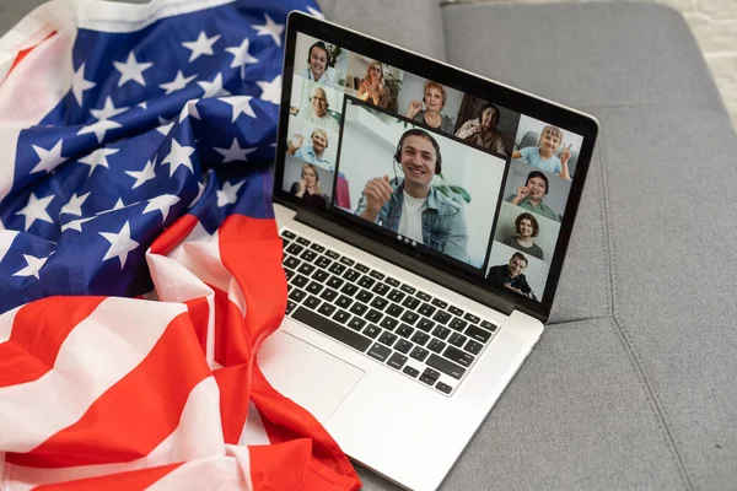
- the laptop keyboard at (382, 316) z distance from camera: 1.4 m
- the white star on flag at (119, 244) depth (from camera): 1.4 m
